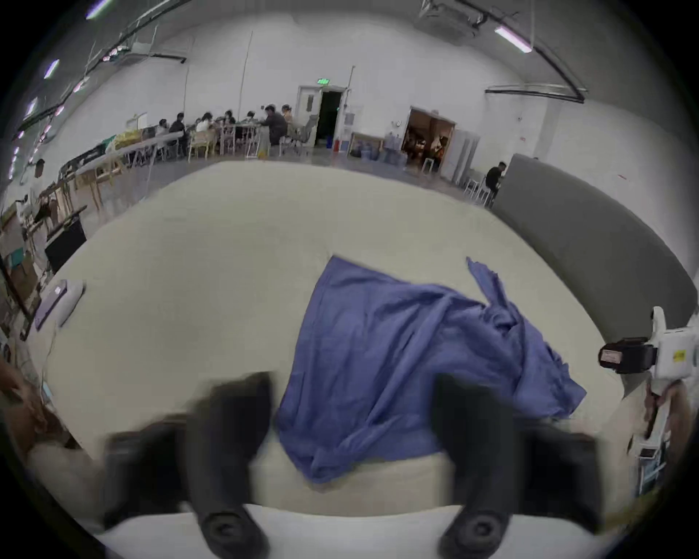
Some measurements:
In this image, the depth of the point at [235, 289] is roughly 30.3 cm.
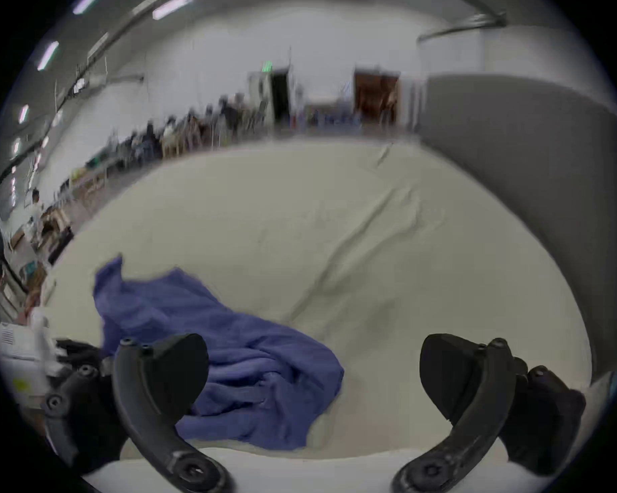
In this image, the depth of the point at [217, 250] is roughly 31.9 cm.
